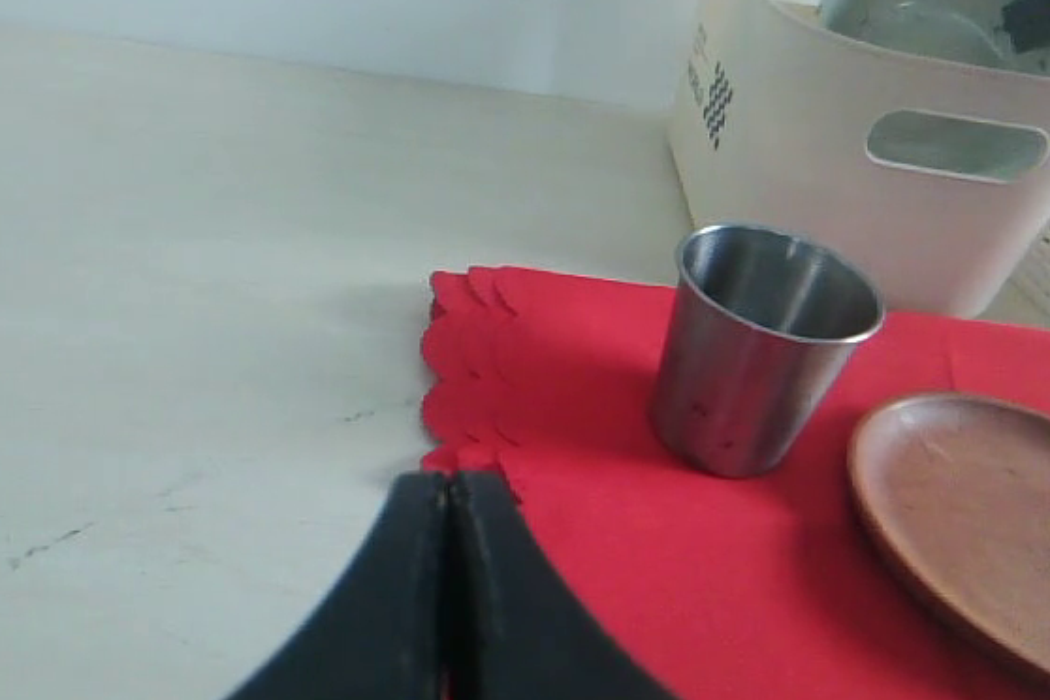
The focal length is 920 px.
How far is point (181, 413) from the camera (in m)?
0.358
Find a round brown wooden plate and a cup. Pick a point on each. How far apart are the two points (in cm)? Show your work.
Round brown wooden plate: at (949, 467), depth: about 36.2 cm
Cup: at (774, 311), depth: about 36.0 cm
Gap across the image: about 9.0 cm
Depth gap = 36.2 - 36.0 = 0.2 cm
Straight-line distance = sqrt(gap across the image^2 + depth gap^2) = sqrt(9.0^2 + 0.2^2) = 9.0 cm
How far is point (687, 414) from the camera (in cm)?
34.2
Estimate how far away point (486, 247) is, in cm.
48.5
